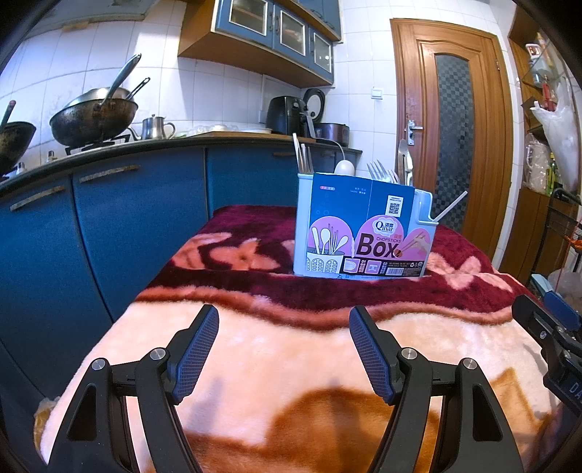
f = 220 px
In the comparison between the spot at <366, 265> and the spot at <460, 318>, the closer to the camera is the spot at <460, 318>.
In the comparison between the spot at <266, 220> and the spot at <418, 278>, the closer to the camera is the spot at <418, 278>.
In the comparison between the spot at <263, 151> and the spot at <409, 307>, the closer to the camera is the spot at <409, 307>.
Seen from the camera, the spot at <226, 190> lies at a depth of 672 mm.
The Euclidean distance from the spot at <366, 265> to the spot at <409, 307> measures 76 mm.
